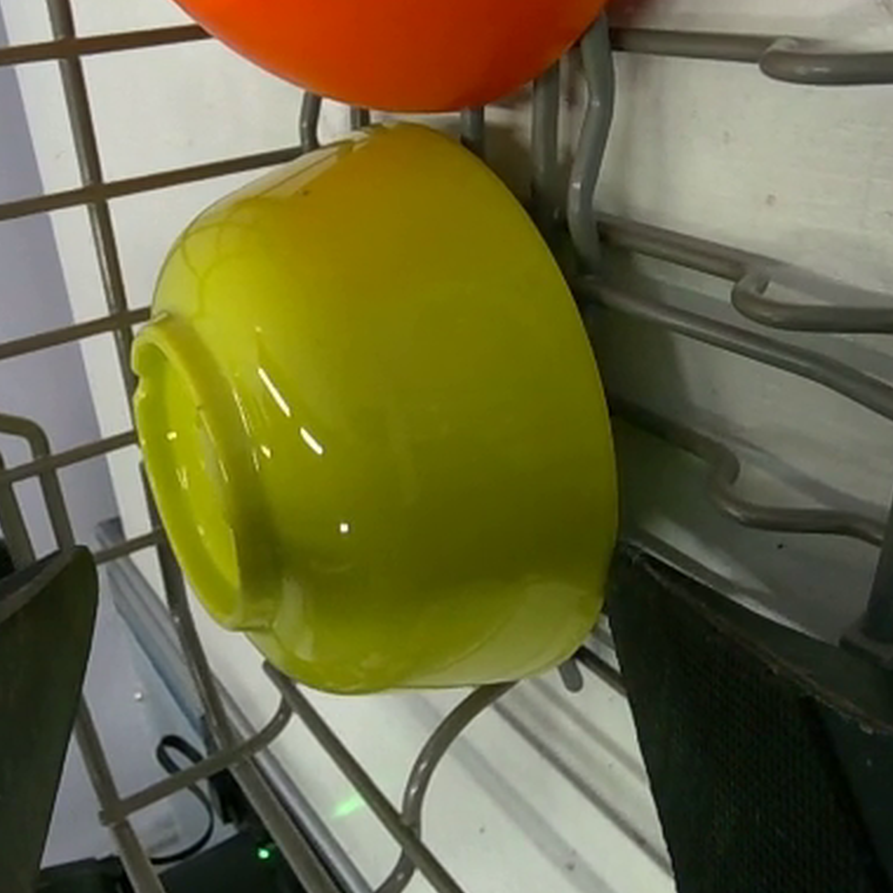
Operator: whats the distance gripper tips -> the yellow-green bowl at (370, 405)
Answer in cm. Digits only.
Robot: 2.8
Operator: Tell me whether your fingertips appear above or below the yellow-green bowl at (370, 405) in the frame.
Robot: below
